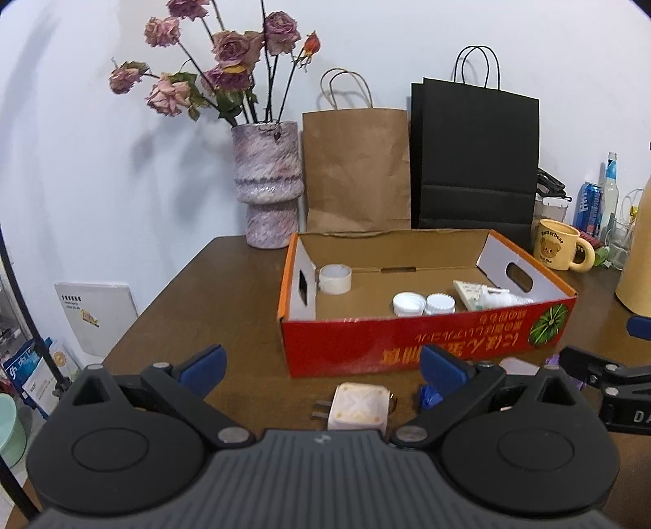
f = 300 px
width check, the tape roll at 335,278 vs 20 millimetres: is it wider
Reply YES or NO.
YES.

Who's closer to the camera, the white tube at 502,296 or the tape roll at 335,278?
The white tube.

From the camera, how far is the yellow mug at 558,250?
About 45.7 centimetres.

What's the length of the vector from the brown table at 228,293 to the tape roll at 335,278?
About 16.0 centimetres.

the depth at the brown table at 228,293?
About 43.7 centimetres.

